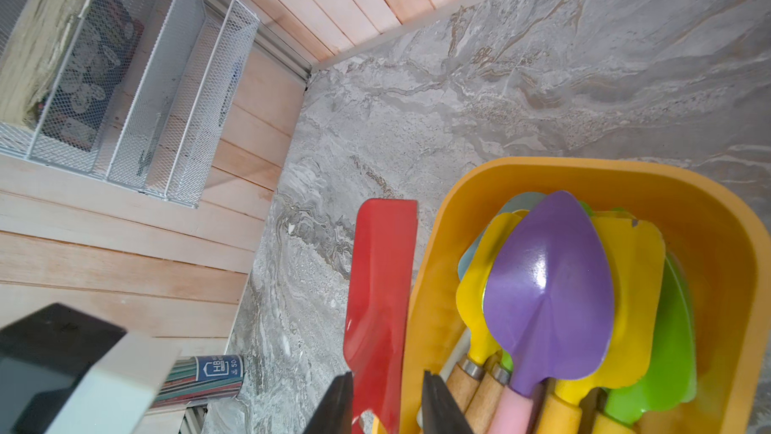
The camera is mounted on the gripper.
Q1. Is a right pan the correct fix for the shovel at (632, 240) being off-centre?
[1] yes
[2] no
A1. 1

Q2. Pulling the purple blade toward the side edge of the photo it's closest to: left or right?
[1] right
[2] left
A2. 1

